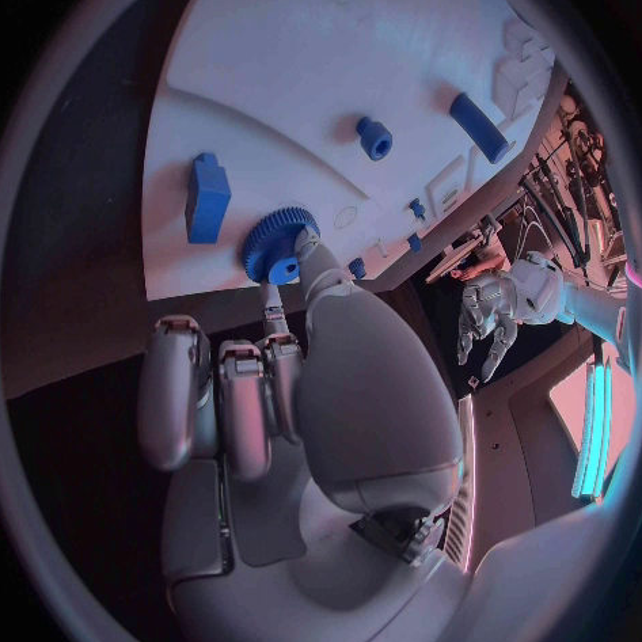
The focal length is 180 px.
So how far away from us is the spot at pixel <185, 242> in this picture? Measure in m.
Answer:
Roughly 0.082m from the viewpoint.
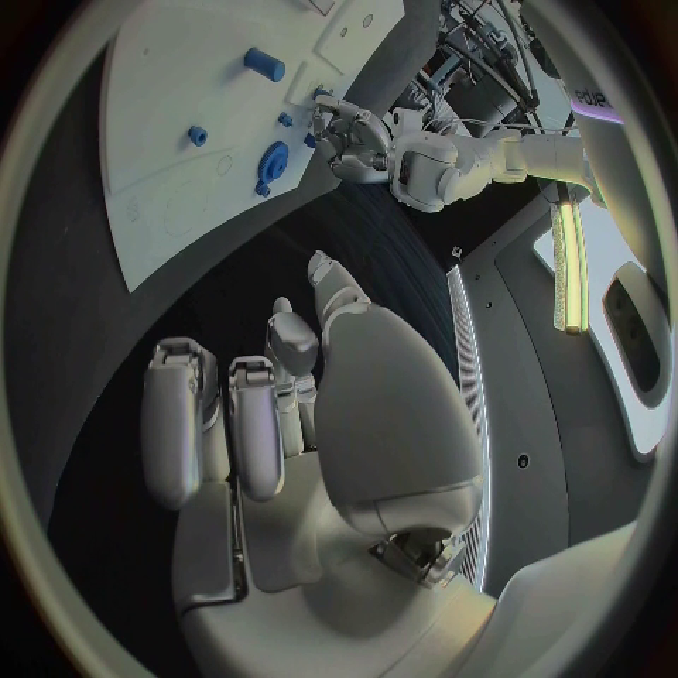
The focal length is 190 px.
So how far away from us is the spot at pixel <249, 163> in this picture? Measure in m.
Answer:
Roughly 0.206m from the viewpoint.
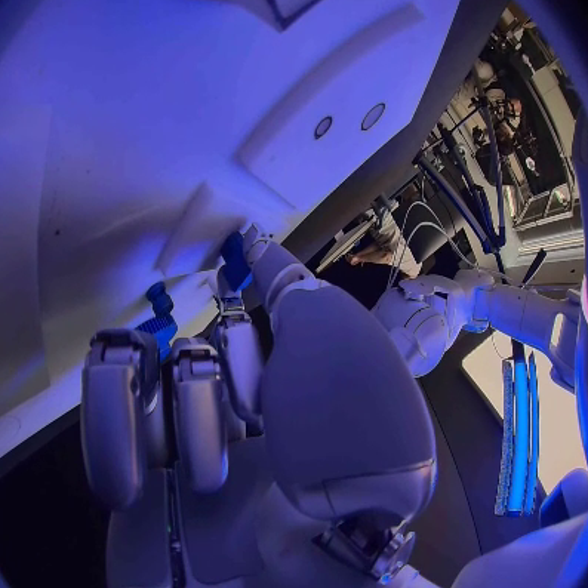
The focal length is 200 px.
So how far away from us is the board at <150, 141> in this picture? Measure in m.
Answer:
Roughly 0.046m from the viewpoint.
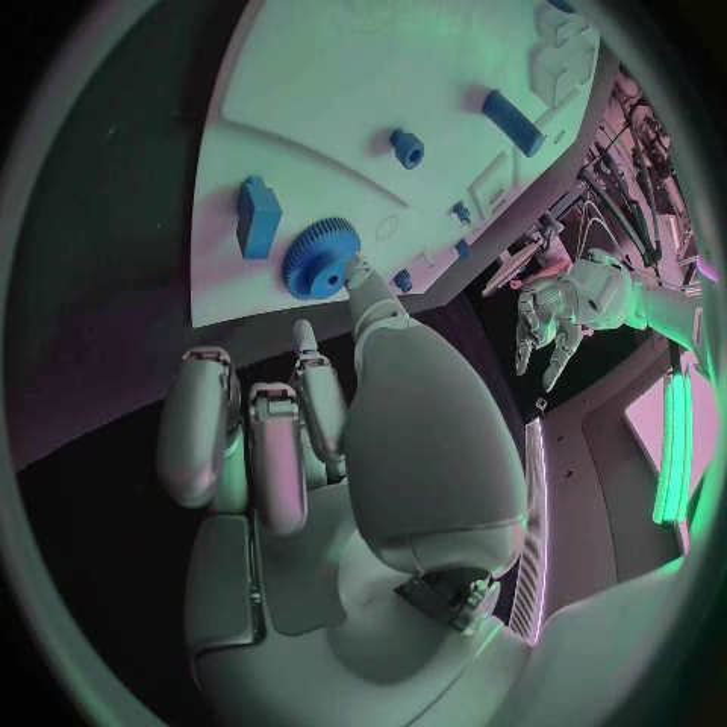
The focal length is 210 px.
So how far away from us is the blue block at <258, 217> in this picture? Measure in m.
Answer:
Roughly 0.065m from the viewpoint.
